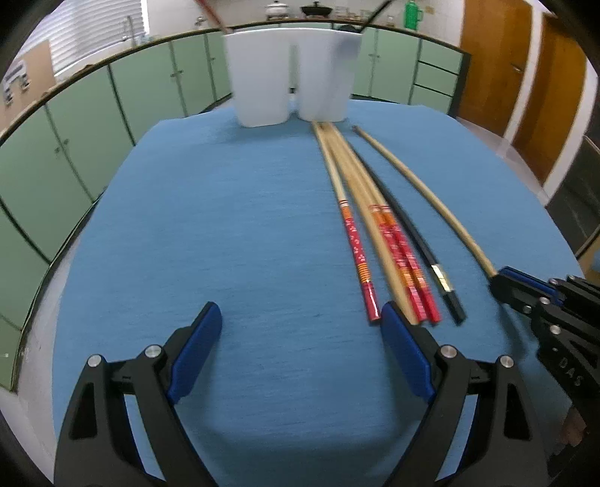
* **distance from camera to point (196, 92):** 137.2 centimetres
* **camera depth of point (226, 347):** 10.8 centimetres
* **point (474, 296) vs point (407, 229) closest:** Point (474, 296)
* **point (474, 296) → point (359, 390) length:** 10.0 centimetres
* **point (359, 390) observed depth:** 9.4 centimetres
